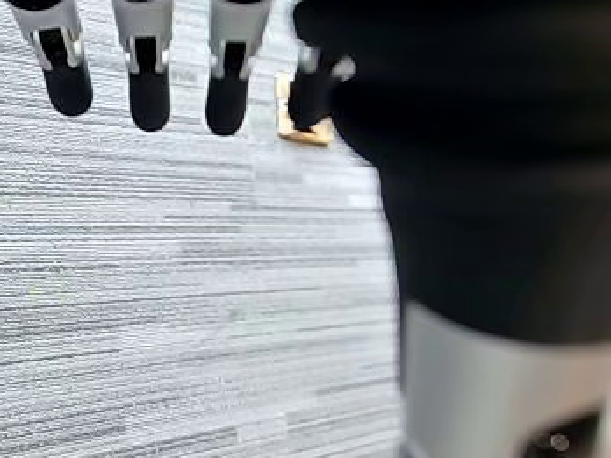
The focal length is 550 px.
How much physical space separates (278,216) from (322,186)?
0.404ft

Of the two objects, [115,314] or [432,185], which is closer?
[432,185]

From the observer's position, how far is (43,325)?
639 millimetres

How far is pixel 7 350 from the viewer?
0.609 metres

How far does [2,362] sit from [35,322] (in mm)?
58

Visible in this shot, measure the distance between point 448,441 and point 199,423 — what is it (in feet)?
2.443

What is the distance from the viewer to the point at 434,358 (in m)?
0.064

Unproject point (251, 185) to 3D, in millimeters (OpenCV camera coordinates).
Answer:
(-88, -72, 887)

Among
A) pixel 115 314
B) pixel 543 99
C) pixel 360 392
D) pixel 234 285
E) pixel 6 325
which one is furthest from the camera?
pixel 360 392

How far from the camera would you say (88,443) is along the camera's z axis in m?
0.654

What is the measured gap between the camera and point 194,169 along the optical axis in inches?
32.21

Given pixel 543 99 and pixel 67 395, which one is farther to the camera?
pixel 67 395

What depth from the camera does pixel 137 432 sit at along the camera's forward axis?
2.285ft

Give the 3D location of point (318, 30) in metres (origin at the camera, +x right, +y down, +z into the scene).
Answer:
(0.001, -0.023, 0.065)

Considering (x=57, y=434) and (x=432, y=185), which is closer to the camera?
(x=432, y=185)

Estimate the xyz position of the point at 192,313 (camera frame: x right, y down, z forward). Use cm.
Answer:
(-16.3, 12.1, 77.5)

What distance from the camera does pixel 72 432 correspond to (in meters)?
0.643

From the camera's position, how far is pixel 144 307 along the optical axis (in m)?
0.729

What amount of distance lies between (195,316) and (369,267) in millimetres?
381

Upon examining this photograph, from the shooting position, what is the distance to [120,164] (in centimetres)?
74.0

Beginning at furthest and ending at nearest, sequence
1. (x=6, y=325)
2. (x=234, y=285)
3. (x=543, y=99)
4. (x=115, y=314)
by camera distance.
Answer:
1. (x=234, y=285)
2. (x=115, y=314)
3. (x=6, y=325)
4. (x=543, y=99)

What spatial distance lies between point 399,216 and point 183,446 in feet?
2.482

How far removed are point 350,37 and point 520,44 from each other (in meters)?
0.019
